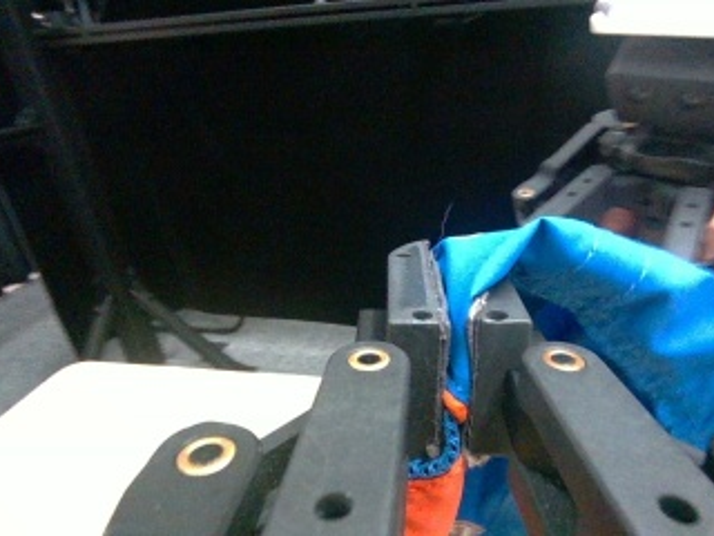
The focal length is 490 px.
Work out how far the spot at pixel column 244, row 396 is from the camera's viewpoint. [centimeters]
51.7 cm
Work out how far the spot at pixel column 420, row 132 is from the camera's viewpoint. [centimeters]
118.1 cm
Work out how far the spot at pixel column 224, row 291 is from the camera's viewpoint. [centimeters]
169.2 cm
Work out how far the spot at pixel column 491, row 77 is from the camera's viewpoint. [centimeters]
105.7 cm
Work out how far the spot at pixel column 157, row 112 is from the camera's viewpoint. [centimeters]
140.9 cm
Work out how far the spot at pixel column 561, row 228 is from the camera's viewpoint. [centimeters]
9.1 cm
